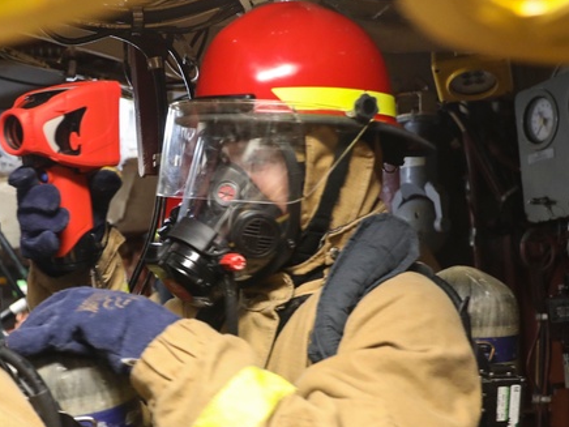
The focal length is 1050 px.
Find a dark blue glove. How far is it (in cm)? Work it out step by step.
Pixel: (93, 325)
Opposite edges: (7, 336), (178, 317)
Apparent size = √((178 − 7)² + (336 − 317)²) = 172 px
True size ≈ 22.4 cm
Distance = focal length × true size ÷ apparent size = 1050 × 22.4 ÷ 172 = 136.7 cm
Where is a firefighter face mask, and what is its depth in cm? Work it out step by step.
Pixel: (235, 192)
Opposite edges: (178, 294), (282, 103)
Apparent size = √((282 − 178)² + (294 − 103)²) = 217 px
True size ≈ 32.9 cm
Distance = focal length × true size ÷ apparent size = 1050 × 32.9 ÷ 217 = 159.2 cm
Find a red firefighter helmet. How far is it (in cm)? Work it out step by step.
Pixel: (303, 65)
Opposite edges: (212, 42), (426, 144)
Apparent size = √((426 − 212)² + (144 − 42)²) = 237 px
True size ≈ 37.5 cm
Distance = focal length × true size ÷ apparent size = 1050 × 37.5 ÷ 237 = 166.1 cm
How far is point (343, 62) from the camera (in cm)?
164.8
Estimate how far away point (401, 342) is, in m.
1.340
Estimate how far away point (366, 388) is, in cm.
129.6
